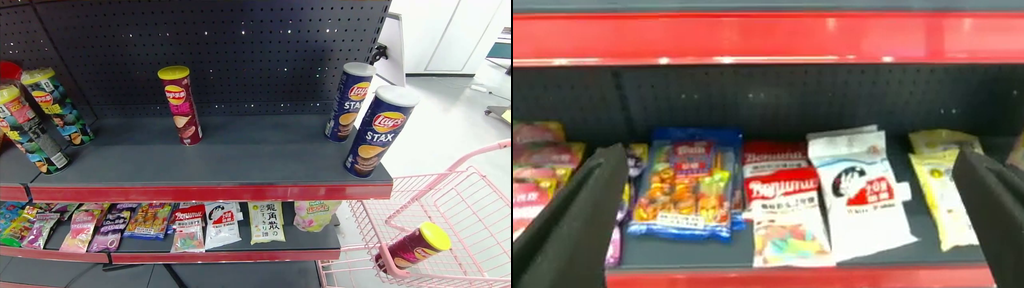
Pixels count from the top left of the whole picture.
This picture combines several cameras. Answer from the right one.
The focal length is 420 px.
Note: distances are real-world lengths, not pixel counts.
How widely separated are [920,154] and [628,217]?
0.52m

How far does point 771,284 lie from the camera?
63.4 centimetres

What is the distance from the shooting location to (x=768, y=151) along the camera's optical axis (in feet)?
2.57

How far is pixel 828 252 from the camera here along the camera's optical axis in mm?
636

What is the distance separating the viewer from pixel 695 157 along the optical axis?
737 millimetres

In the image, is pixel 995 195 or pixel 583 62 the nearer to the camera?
pixel 995 195

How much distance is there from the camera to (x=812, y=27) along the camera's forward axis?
13.57 inches

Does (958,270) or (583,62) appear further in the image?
(958,270)

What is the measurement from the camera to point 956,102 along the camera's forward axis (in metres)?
0.79

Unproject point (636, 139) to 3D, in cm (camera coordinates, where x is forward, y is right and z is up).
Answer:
(81.4, -25.5, 0.6)

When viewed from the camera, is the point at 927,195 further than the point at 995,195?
Yes

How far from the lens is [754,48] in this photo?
0.35m

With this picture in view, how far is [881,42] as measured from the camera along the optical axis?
1.143 ft

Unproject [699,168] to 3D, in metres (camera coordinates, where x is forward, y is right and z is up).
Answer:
(0.719, -0.118, -0.043)

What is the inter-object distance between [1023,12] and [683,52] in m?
0.27

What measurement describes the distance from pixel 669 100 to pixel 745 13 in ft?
1.46

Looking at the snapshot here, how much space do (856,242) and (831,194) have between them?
85 millimetres
